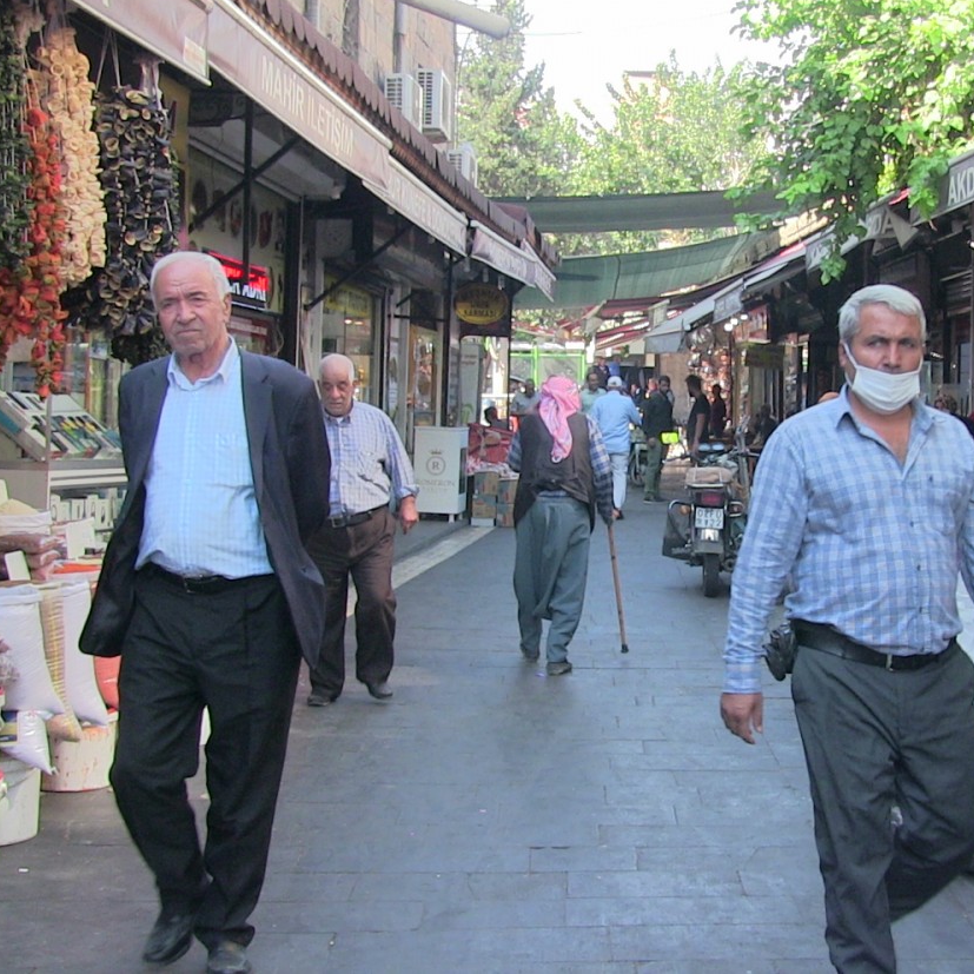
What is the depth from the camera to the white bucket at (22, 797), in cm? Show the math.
Edge pixels: (21, 761), (19, 843)
Actual size parallel to the image plane: about 27.9 cm
Size in the image = sqrt((21 - 19)^2 + (843 - 761)^2) = 82 px
Focal length: about 1460 px
Distance = focal length * actual size / size in the image = 1460 * 27.9 / 82 = 496.8 cm
